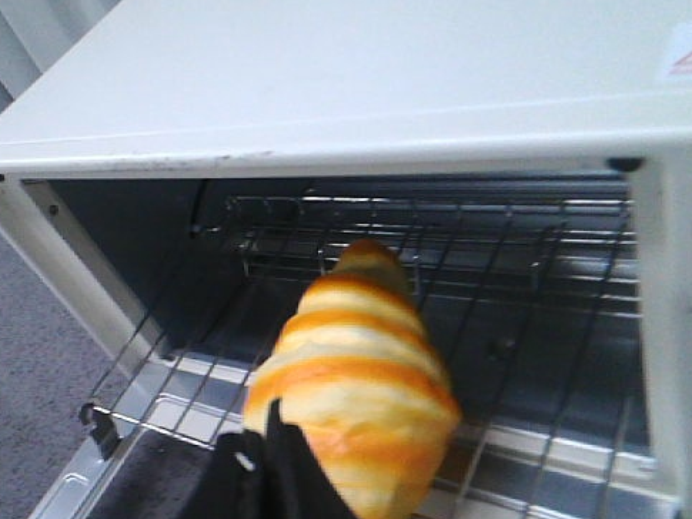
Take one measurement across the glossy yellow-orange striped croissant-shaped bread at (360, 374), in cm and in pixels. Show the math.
Actual span: about 7.6 cm
Opposite edges: (293, 317), (446, 447)
Span in the image = sqrt((446 - 293)^2 + (447 - 317)^2) = 201 px
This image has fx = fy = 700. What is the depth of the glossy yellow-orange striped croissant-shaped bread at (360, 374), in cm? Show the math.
Depth = focal length * actual span / span in the image = 700 * 7.6 / 201 = 26.5 cm
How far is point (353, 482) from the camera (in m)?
0.234
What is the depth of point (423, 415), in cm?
24.2
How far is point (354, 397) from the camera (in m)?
0.241
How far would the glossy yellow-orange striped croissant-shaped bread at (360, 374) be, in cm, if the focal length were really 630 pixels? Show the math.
Depth = focal length * actual span / span in the image = 630 * 7.6 / 201 = 23.8 cm
